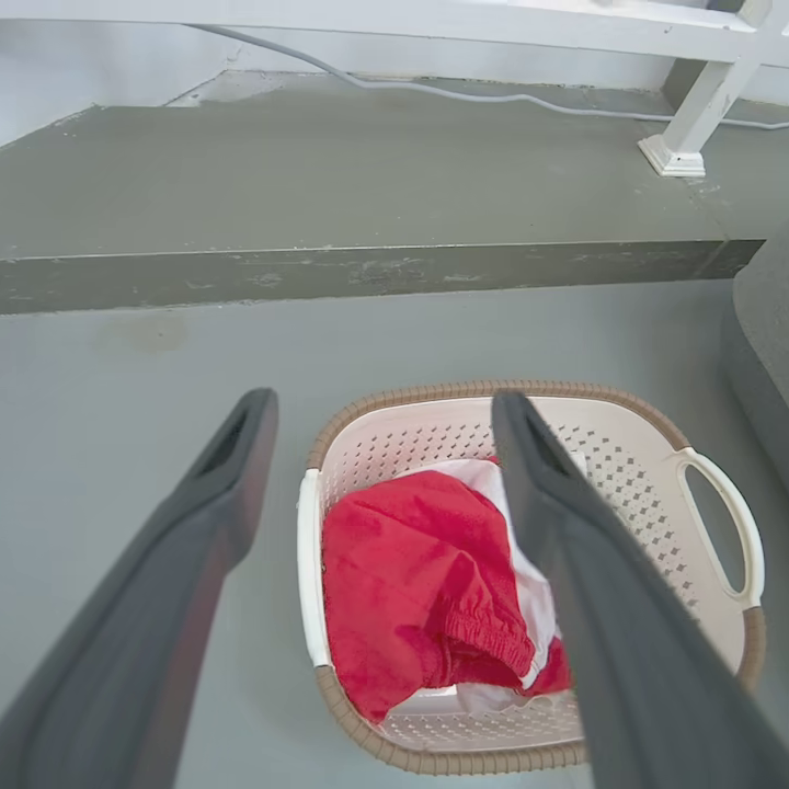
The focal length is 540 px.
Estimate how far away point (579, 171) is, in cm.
70.0
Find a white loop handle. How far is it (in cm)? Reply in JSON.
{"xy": [754, 560], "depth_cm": 34.3}
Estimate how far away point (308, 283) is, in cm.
59.4
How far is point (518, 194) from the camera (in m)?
0.656
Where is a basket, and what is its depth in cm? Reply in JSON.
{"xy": [403, 429], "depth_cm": 42.6}
